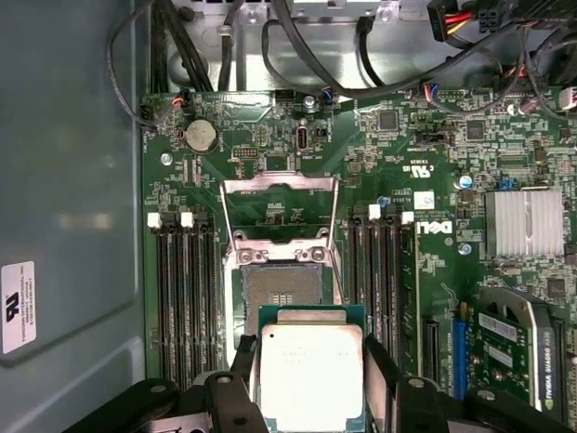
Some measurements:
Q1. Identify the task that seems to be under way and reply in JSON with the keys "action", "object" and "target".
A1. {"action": "install or remove", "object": "processor", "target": "CPU socket"}

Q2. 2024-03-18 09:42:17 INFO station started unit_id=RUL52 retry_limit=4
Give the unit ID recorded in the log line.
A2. RUL52

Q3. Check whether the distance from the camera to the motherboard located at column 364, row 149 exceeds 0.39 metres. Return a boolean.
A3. false

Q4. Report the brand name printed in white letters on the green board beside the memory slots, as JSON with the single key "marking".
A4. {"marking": "DELL"}

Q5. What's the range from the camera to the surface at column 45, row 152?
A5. 0.143 metres

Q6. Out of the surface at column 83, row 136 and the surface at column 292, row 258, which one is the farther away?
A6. the surface at column 292, row 258

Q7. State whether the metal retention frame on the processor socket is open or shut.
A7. open

